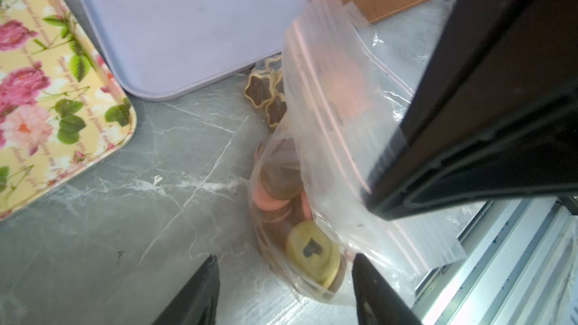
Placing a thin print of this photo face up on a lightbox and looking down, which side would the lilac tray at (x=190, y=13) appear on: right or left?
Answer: left
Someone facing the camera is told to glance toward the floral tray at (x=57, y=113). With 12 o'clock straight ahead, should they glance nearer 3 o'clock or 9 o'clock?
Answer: 3 o'clock
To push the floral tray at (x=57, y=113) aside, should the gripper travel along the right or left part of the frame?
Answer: left
